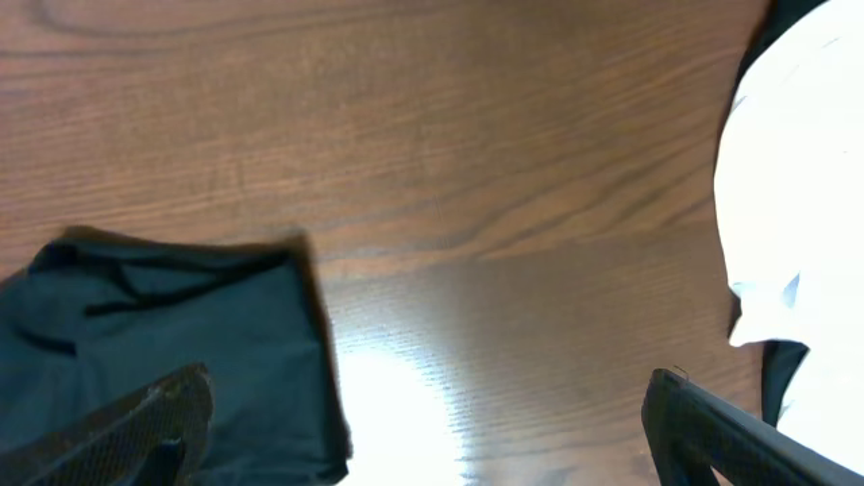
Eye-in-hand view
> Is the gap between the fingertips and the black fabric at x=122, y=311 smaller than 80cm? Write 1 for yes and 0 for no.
1
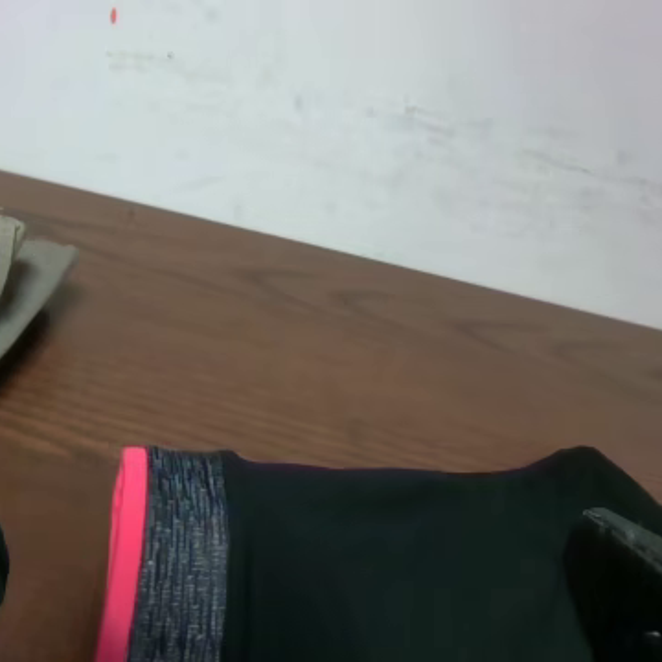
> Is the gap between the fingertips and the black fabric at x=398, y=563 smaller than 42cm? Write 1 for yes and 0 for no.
1
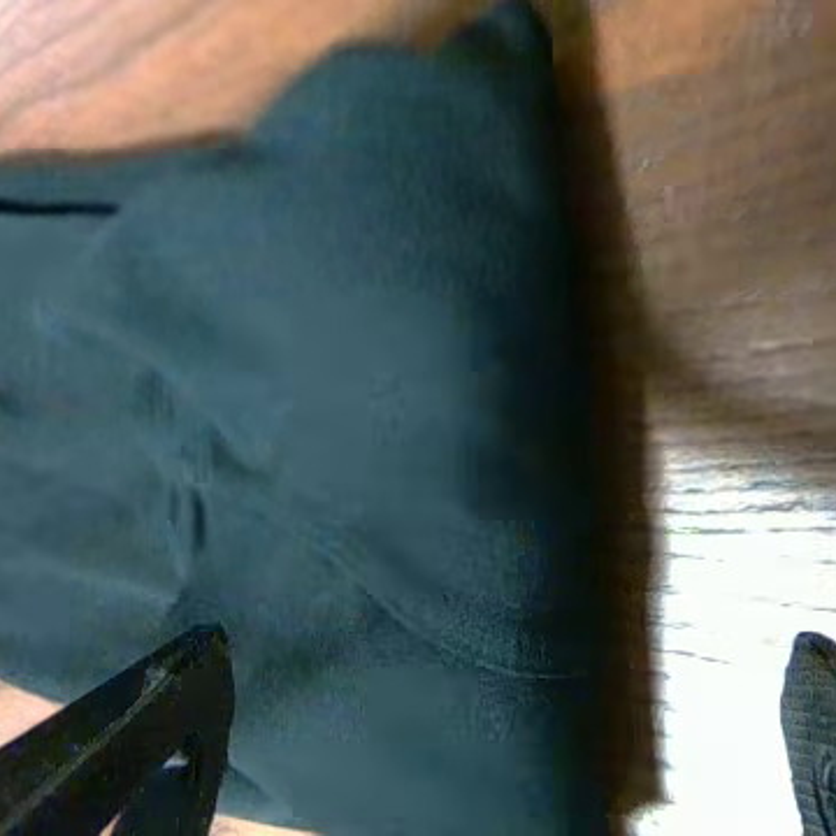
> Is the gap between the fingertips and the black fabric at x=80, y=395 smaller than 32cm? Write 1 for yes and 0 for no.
1
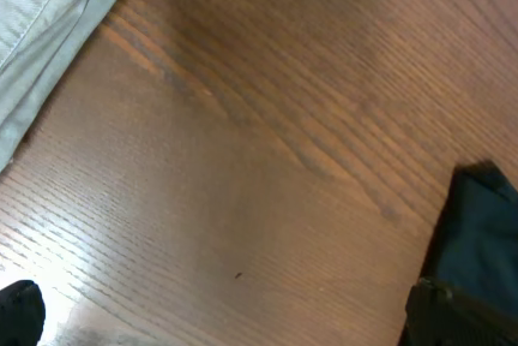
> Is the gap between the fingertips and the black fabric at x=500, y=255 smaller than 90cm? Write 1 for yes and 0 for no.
1
